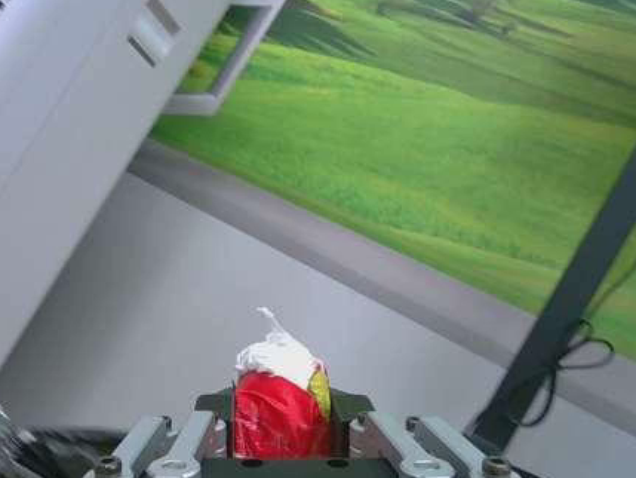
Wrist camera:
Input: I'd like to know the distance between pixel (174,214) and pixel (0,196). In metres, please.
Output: About 0.427 metres.
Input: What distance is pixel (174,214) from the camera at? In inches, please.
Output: 43.8 inches from the camera.
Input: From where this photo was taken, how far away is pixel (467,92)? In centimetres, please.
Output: About 99.6 centimetres from the camera.
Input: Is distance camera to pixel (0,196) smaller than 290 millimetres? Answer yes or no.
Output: no
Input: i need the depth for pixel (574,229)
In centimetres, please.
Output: Depth: 86.2 centimetres.
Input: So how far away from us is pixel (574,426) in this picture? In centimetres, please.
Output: That's 77.0 centimetres.
